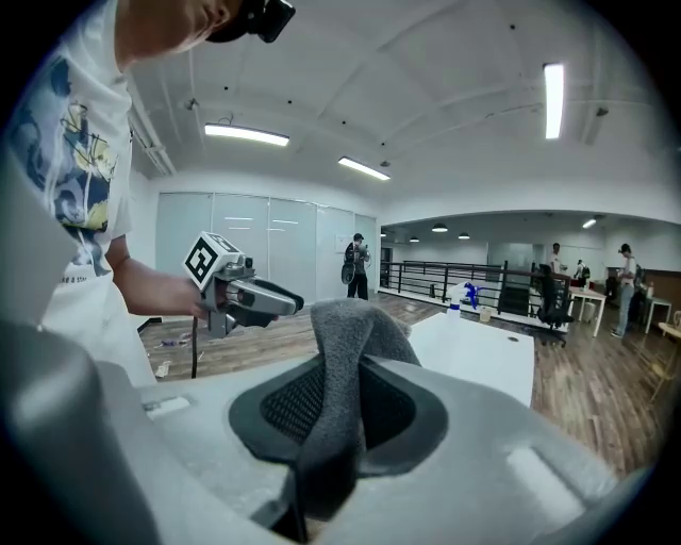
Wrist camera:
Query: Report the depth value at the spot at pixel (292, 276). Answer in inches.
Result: Looks like 128.3in.
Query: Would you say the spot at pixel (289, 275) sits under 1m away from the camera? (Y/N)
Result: N
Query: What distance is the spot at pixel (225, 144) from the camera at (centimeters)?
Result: Depth: 215.0cm.
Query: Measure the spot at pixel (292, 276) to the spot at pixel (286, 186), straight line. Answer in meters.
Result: It's about 1.870m.
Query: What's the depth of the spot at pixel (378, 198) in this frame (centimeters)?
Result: About 445.9cm.
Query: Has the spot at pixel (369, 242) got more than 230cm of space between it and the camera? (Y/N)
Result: Y
